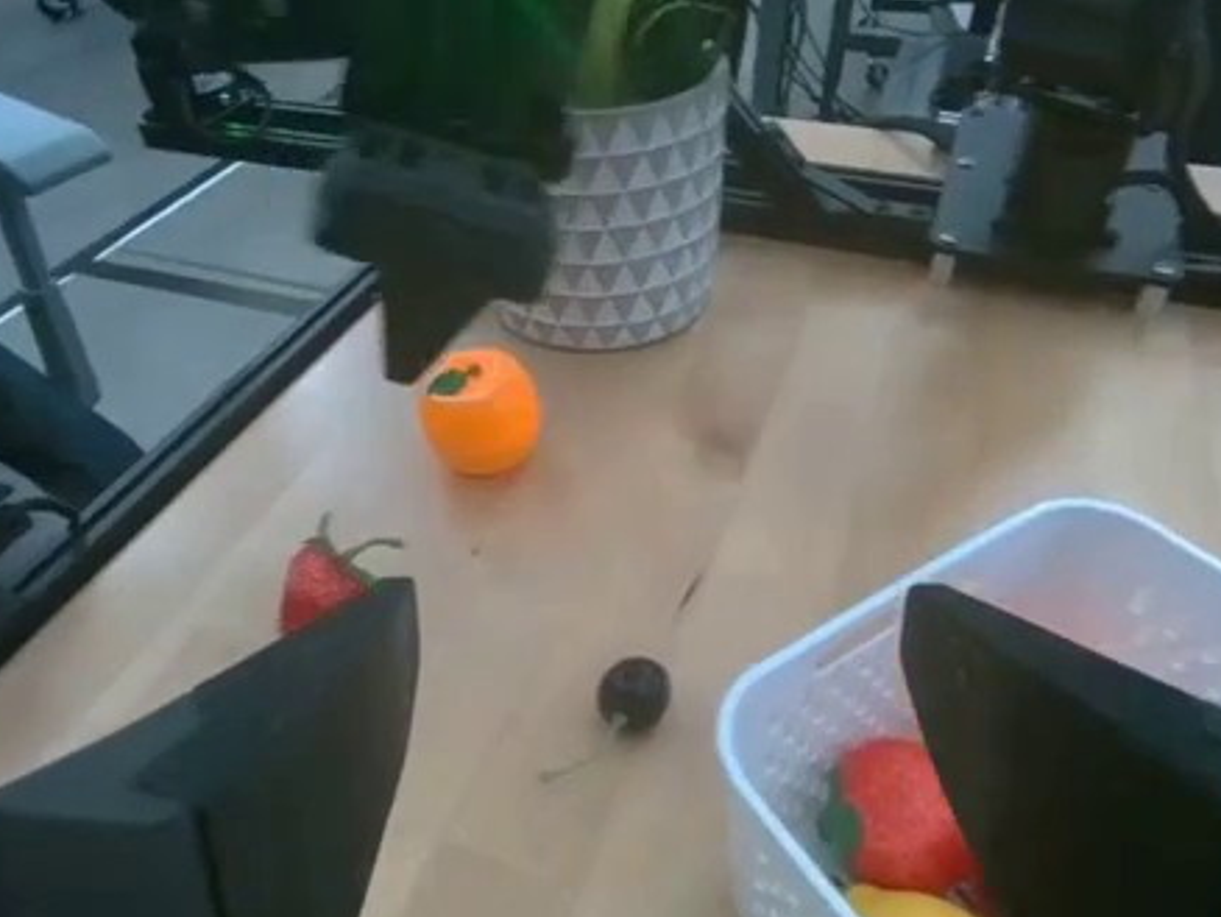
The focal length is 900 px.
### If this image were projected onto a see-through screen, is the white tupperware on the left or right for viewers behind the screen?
left

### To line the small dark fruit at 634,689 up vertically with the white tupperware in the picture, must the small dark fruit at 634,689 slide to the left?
no

